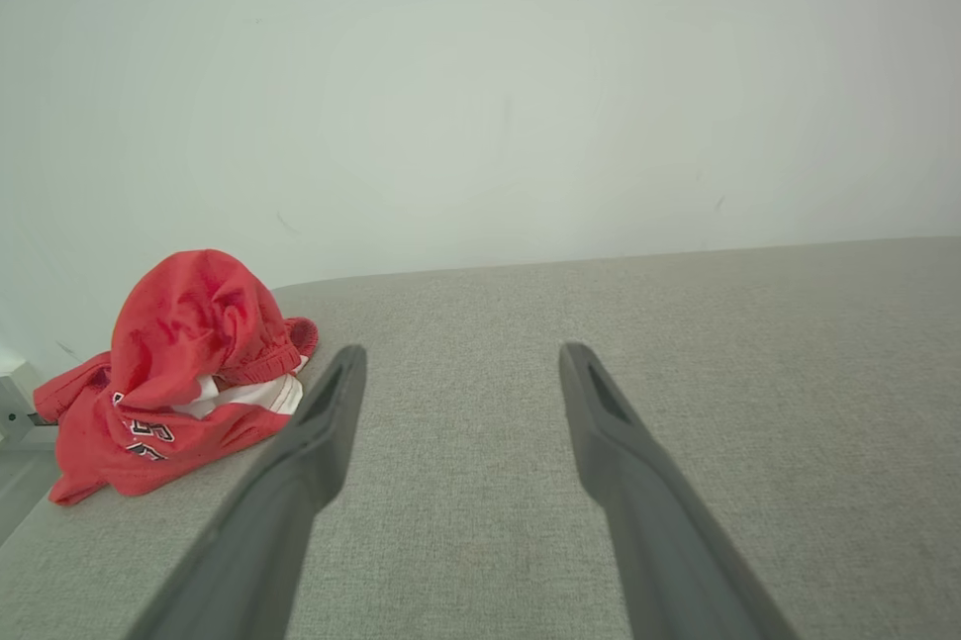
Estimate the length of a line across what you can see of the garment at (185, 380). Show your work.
Actual size ~ 19.6 cm
Opposite edges: (68, 505), (270, 291)
Size in the image = sqrt((270 - 68)**2 + (505 - 291)**2) = 294 px
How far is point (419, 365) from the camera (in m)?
0.364
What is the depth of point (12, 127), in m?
0.637
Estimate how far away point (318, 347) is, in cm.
41.4
